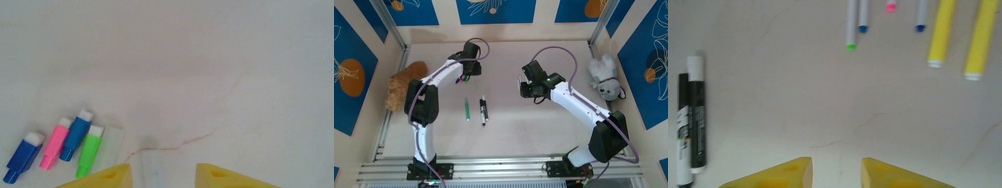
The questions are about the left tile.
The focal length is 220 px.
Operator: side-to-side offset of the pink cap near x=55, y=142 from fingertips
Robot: left 8.2 cm
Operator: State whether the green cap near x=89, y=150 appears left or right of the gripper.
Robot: left
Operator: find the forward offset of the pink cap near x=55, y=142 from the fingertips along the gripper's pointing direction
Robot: 6.3 cm
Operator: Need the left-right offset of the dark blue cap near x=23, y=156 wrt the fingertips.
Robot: left 10.6 cm
